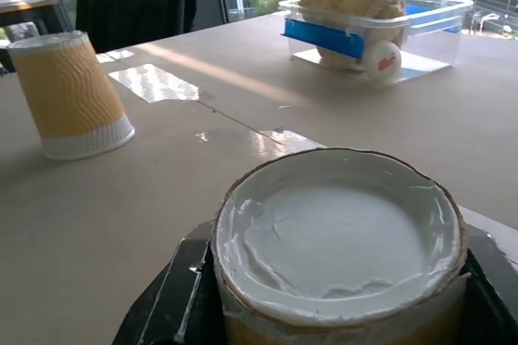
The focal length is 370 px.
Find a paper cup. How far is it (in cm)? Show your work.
Position in the image: (77, 108)
Endpoints: (30, 107), (108, 80)
Size in pixels = √((108 − 30)² + (107 − 80)²) = 83 px
True size ≈ 6.1 cm
Depth = focal length × true size / size in pixels = 370 × 6.1 / 83 = 27.2 cm
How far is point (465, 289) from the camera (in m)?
0.066
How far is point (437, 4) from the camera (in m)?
0.376
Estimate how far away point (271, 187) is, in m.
0.084
